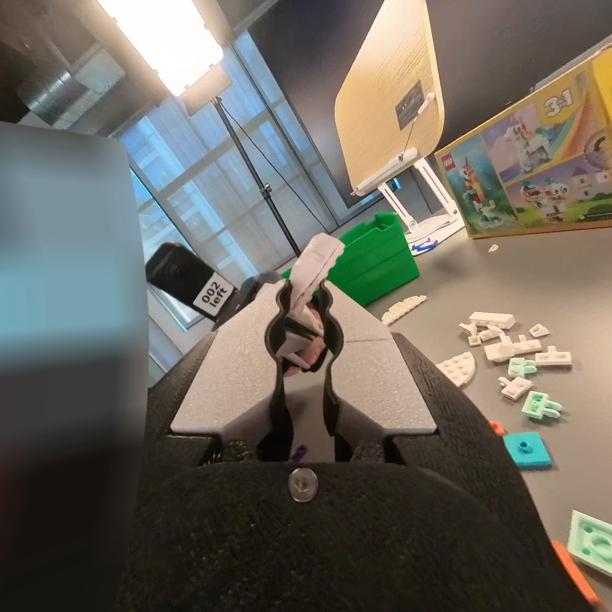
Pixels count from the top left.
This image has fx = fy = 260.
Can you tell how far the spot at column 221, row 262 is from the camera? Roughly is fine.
3.0 m
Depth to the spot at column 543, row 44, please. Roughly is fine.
1.2 m
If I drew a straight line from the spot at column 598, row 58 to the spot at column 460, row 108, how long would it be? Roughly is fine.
1.5 m
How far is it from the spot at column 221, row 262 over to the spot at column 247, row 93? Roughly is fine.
1.7 m
